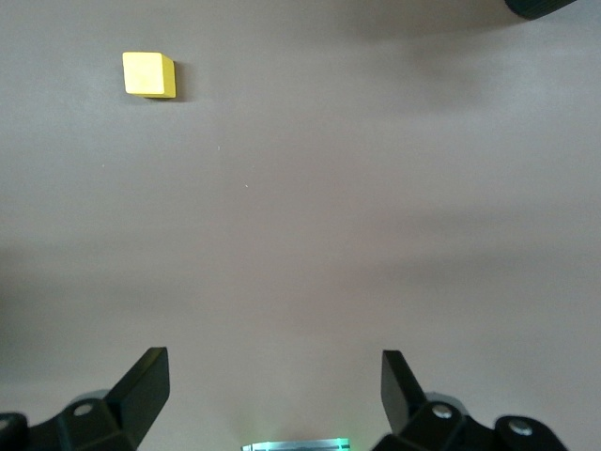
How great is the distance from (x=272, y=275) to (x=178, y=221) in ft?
0.547

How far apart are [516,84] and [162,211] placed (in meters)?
0.547

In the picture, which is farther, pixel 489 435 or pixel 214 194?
pixel 214 194

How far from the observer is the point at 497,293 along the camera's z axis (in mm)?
589

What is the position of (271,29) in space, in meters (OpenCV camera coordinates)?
(-0.042, -0.268, 0.490)

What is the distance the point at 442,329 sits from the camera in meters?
0.604

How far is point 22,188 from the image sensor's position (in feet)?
1.762

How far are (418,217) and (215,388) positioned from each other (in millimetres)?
446

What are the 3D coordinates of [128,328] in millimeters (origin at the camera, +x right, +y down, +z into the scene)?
(-288, 167, 595)

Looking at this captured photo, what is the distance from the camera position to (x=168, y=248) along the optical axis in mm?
563

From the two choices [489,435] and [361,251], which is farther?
[361,251]

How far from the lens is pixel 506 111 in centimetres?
52.0

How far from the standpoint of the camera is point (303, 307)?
59.0cm

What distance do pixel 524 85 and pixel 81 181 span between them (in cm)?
65.9

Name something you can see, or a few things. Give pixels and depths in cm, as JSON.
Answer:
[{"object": "block", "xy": [148, 74], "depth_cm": 45.7}]

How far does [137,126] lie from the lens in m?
0.518

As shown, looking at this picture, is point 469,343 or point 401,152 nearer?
point 401,152

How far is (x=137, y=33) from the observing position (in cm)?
48.8
